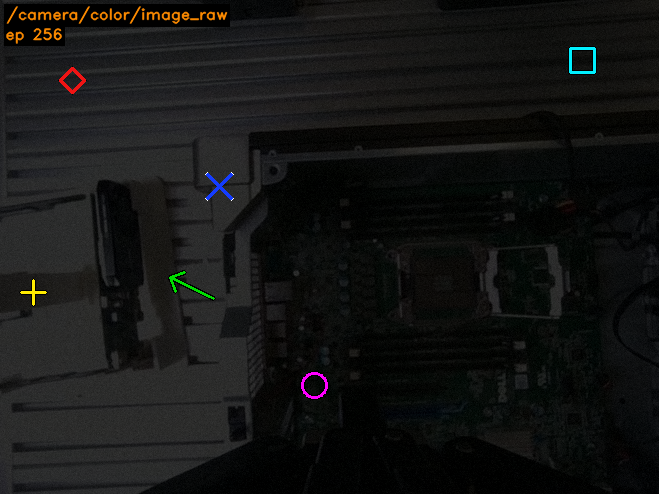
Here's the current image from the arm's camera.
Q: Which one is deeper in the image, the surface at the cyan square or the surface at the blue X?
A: surface at the cyan square
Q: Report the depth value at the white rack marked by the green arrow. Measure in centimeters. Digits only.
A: 40.5
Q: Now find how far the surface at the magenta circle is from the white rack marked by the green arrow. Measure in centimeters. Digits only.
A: 17.8
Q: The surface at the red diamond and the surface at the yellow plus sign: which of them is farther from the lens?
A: surface at the red diamond
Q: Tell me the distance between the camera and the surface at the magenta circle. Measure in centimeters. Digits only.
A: 38.1
